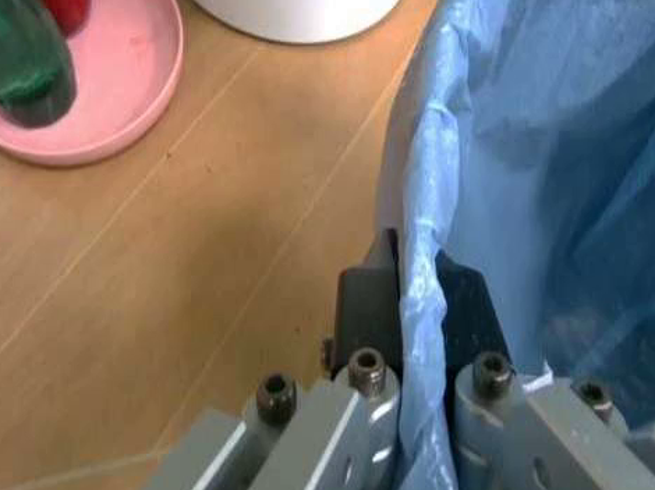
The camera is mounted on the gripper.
**Is point [322, 302] more than 730 millimetres from where the picture was taken?**
no

**Which has the lower depth value, point [417, 441] or point [613, 301]? Answer in a sentence.**
The closer one is point [417, 441].

**What's the range from the camera to point [239, 273]? Tell me briefly.**
447 millimetres, roughly.

**how far away is point [134, 127] from the camera in this shot
Answer in a sentence.**
Point [134, 127] sits about 461 millimetres away.

**Between point [56, 78] and point [540, 272], which is nearer the lens? Answer in a sentence.**
I'd say point [540, 272].

